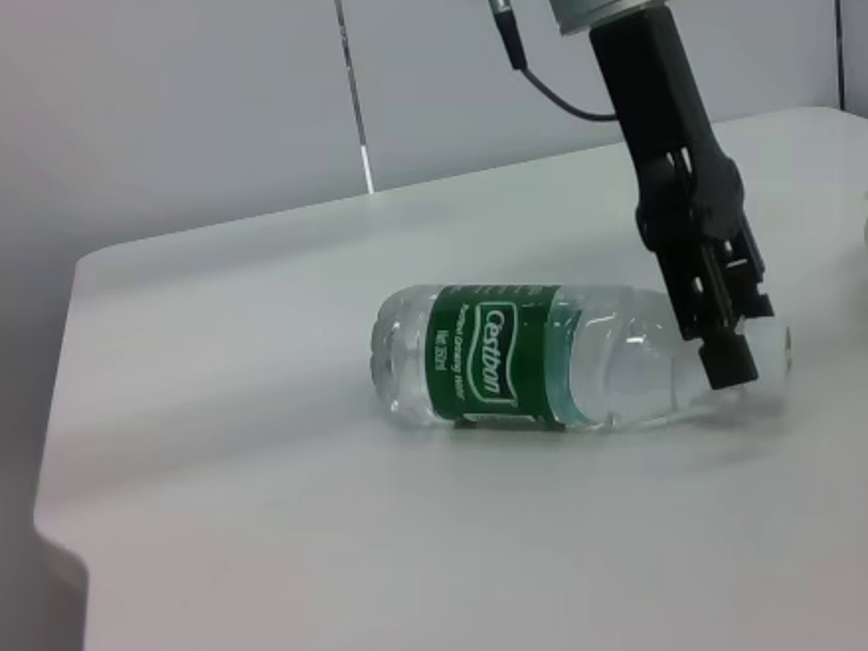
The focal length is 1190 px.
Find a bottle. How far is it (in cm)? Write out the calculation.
Pixel: (560, 357)
Endpoints: (372, 353), (789, 362)
Apparent size = √((789 − 372)² + (362 − 353)²) = 417 px
True size ≈ 17.9 cm
Distance = focal length × true size ÷ apparent size = 1190 × 17.9 ÷ 417 = 51.1 cm
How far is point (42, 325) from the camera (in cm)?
89.0
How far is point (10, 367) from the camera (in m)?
0.89
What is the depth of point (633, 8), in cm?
42.7
